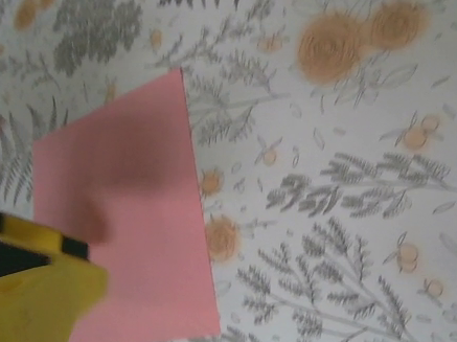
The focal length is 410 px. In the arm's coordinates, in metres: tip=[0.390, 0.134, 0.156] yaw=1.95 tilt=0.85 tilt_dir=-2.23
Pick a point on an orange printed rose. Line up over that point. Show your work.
Orange printed rose: at (328, 54)
Where the gripper would land: (412, 254)
Error right in the image ≈ -0.037 m
Error up in the image ≈ 0.119 m
Image right, in the arm's axes = (cos(yaw), sin(yaw)) = (cos(1.95), sin(1.95)) = (-0.370, 0.929)
Image up, in the arm's axes = (-sin(yaw), cos(yaw)) = (-0.929, -0.370)
Move = error right × image right + error up × image up = -0.037 × (-0.370, 0.929) + 0.119 × (-0.929, -0.370) = (-0.097, -0.078) m
Target = tip + move = (0.390, 0.134) + (-0.097, -0.078) = (0.293, 0.056) m
Length of the move = √((-0.097)² + (-0.078)²) = 0.124 m
Lined up to begin with (within 0.02 m)? 0.124 ≥ 0.02, so no
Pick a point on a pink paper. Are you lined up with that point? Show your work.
Pink paper: at (115, 175)
Where the gripper would land: (412, 254)
Error right in the image ≈ -0.224 m
Error up in the image ≈ 0.060 m
Image right, in the arm's axes = (cos(yaw), sin(yaw)) = (cos(1.95), sin(1.95)) = (-0.370, 0.929)
Image up, in the arm's axes = (-sin(yaw), cos(yaw)) = (-0.929, -0.370)
Move = error right × image right + error up × image up = -0.224 × (-0.370, 0.929) + 0.060 × (-0.929, -0.370) = (0.027, -0.230) m
Target = tip + move = (0.390, 0.134) + (0.027, -0.230) = (0.417, -0.096) m
Length of the move = √(0.027² + (-0.230)²) = 0.232 m
Lined up (within 0.02 m)? 0.232 ≥ 0.02, so no
